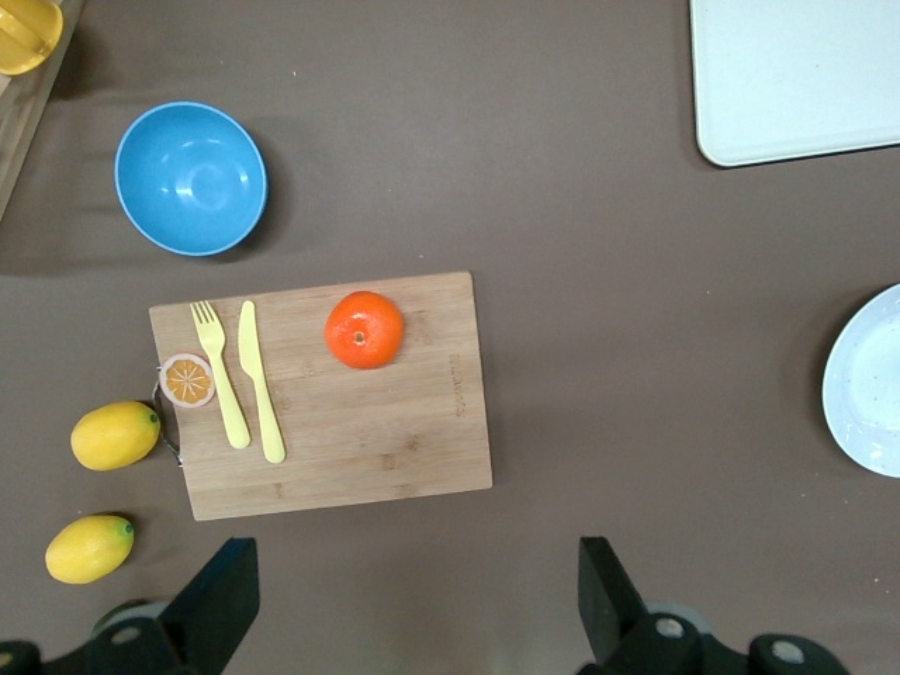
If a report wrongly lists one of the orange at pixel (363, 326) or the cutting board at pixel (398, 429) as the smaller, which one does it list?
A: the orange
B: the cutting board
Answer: B: the cutting board
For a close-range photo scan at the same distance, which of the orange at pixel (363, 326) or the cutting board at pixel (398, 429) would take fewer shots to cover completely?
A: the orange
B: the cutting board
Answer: A: the orange
